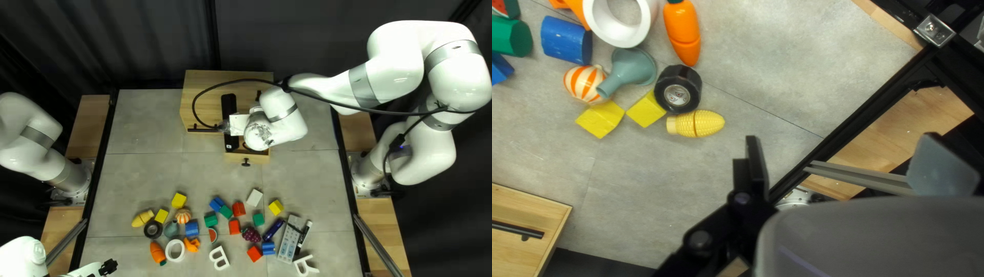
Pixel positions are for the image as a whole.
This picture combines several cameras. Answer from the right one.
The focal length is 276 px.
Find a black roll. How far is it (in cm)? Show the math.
Location: (687, 76)
Edges: (674, 114), (681, 64)
Size in the image = √((681 − 674)² + (114 − 64)²) = 50 px
Actual size ≈ 6.3 cm
Depth = focal length × actual size / size in the image = 276 × 6.3 / 50 = 34.8 cm
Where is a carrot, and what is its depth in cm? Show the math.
Location: (682, 30)
Edges: (668, 36), (699, 30)
Size in the image = √((699 − 668)² + (36 − 30)²) = 32 px
Actual size ≈ 3.3 cm
Depth = focal length × actual size / size in the image = 276 × 3.3 / 32 = 28.5 cm
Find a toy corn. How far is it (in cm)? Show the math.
Location: (696, 123)
Edges: (666, 123), (725, 123)
Size in the image = 725 − 666 = 59 px
Actual size ≈ 8.0 cm
Depth = focal length × actual size / size in the image = 276 × 8.0 / 59 = 37.4 cm
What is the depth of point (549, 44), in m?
0.296
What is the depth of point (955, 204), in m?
0.080
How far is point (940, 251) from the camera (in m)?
0.067
